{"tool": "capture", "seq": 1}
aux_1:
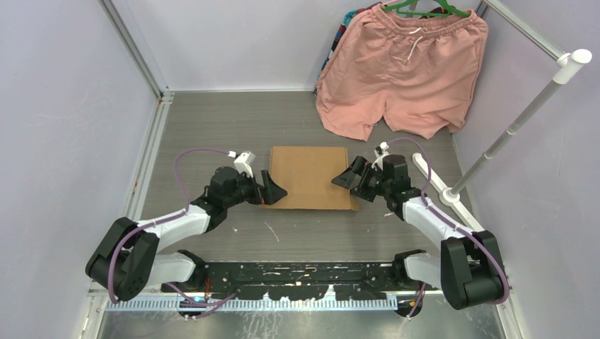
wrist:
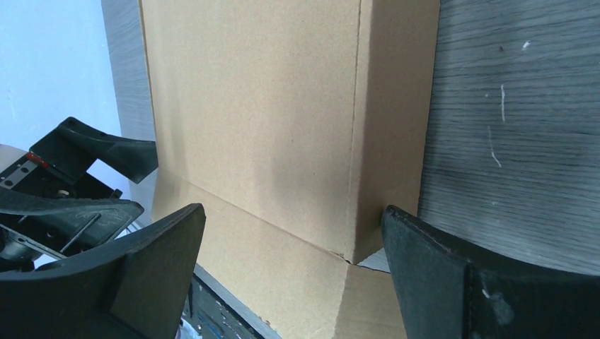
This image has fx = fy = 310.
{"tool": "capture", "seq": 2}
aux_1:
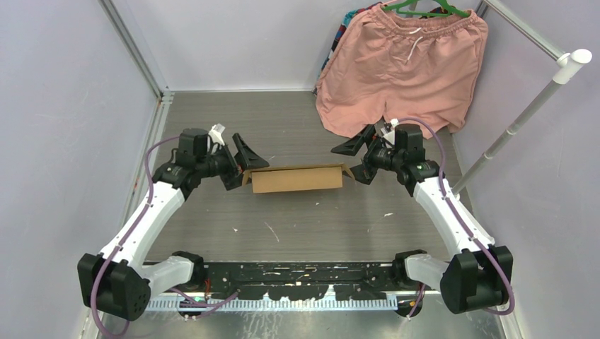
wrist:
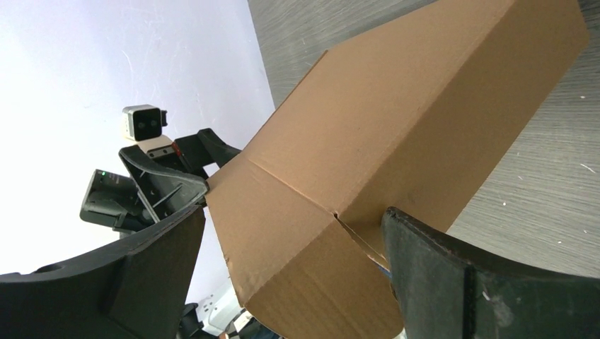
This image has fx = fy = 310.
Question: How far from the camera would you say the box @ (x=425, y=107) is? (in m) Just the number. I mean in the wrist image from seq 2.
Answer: 0.148

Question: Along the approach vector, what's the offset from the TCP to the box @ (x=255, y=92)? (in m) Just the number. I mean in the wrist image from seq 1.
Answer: 0.063

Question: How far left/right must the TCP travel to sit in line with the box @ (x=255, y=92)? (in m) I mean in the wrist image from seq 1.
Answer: 0.020 to the left

